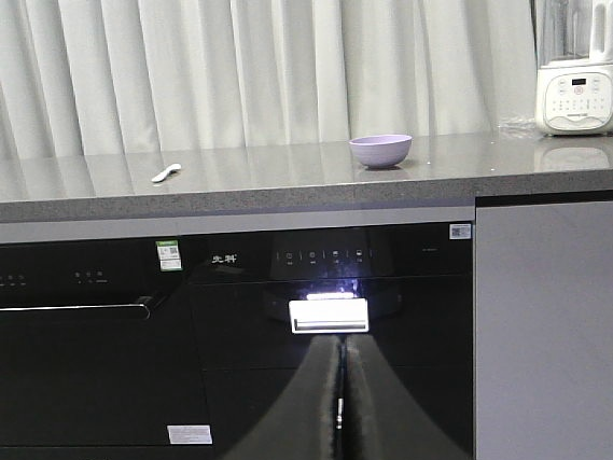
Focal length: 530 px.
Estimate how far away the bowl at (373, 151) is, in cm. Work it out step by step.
Real size ~ 11.3 cm
Edge pixels: (352, 151), (407, 151)
Size in the image = 407 - 352 = 55 px
Depth = focal length * real size / size in the image = 530 * 11.3 / 55 = 108.9 cm
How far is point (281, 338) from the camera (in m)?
1.098
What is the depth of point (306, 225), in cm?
101.7
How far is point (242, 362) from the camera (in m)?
1.129
